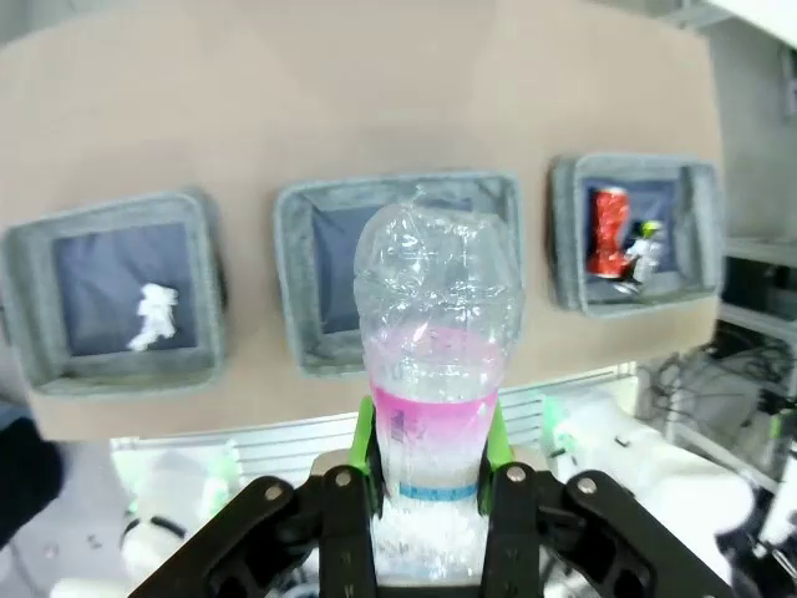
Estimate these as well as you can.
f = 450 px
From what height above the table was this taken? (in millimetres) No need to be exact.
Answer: about 567 millimeters
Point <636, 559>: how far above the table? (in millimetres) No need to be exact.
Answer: about 515 millimeters
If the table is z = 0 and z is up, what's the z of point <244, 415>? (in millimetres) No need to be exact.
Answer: about 0 millimeters
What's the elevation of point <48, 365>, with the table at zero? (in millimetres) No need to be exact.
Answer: about 23 millimeters
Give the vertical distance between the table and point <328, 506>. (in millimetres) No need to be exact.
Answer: about 479 millimeters
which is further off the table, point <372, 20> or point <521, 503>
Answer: point <521, 503>
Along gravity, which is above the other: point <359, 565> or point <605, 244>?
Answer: point <359, 565>
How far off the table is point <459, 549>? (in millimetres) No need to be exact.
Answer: about 460 millimeters
